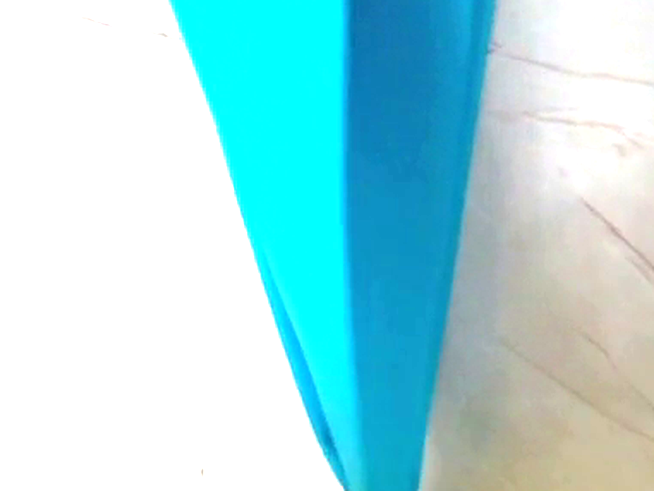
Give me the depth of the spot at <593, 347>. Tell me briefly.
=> Estimated at 7.6 cm.
